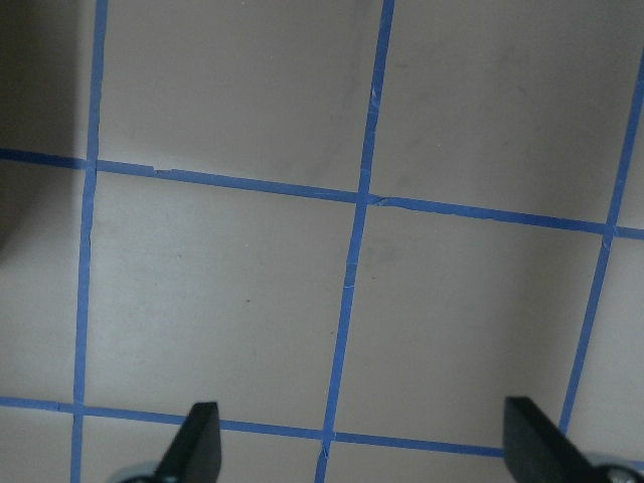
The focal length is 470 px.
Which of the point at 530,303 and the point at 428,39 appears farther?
the point at 530,303

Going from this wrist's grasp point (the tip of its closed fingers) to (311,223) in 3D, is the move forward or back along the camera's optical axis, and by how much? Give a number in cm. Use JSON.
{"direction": "forward", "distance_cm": 28.6}

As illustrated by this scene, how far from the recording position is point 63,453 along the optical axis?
478 mm

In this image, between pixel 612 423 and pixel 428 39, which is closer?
pixel 428 39

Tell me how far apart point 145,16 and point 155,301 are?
0.26 metres

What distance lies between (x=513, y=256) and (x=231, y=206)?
10.89 inches

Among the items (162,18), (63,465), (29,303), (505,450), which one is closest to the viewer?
(505,450)

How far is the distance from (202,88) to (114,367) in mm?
285

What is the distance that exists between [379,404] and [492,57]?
1.153 ft

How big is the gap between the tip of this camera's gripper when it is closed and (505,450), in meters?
0.05

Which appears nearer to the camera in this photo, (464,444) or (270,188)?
(270,188)

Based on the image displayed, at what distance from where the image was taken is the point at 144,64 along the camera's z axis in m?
0.42

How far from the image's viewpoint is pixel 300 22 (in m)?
0.41

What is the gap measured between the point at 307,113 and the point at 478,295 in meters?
0.24

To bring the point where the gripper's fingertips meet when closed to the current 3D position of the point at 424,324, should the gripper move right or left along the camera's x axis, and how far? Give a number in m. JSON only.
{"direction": "right", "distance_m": 0.088}

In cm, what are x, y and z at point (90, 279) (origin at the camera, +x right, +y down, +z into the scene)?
(-22.4, 3.6, 44.9)

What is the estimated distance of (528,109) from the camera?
434 millimetres

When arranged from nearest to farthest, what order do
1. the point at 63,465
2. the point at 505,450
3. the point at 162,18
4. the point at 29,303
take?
the point at 505,450, the point at 162,18, the point at 29,303, the point at 63,465

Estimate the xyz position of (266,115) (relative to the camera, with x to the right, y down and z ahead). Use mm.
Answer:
(-53, -115, 428)

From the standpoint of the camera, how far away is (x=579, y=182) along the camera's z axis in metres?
0.45

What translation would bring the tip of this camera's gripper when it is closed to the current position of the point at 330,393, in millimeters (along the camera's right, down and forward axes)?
(-5, 97, 316)

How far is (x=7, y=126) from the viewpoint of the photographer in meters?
0.42

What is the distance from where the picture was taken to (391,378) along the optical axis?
0.48m

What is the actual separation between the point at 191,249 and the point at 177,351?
0.345 ft

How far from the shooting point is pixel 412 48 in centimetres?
42.2

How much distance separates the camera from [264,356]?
1.534 feet

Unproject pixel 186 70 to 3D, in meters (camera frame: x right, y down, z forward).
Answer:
(-0.123, -0.153, 0.419)
